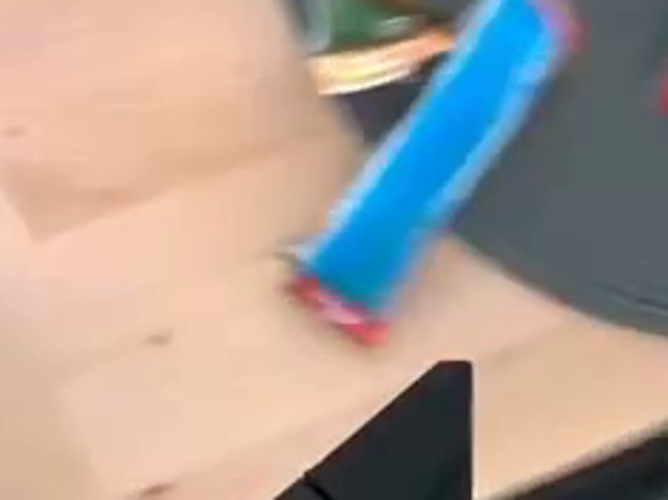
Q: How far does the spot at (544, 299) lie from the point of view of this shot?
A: 32.3 cm
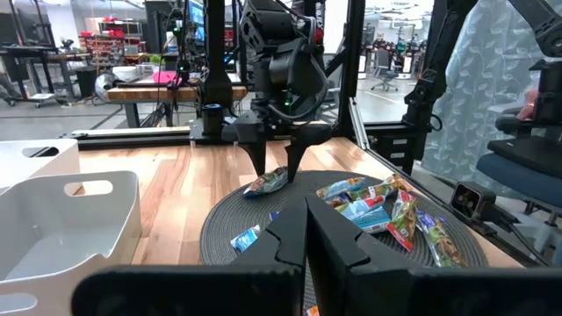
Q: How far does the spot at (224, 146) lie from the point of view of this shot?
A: 74.9 cm
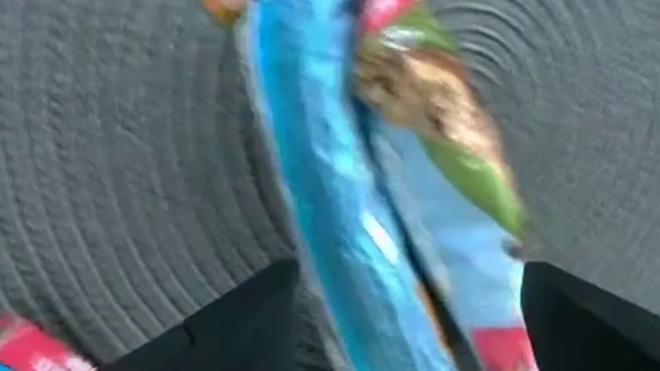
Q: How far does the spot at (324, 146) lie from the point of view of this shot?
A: 11.6 cm
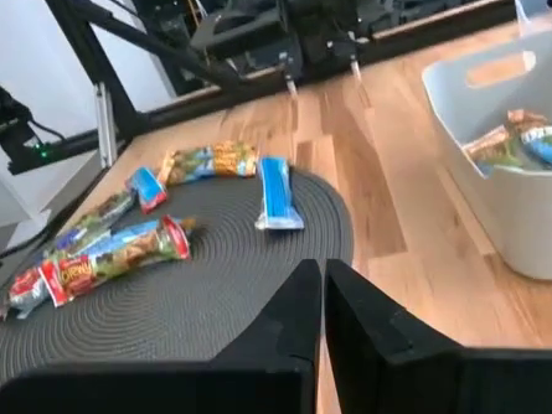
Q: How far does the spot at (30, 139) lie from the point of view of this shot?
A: 79.5 cm
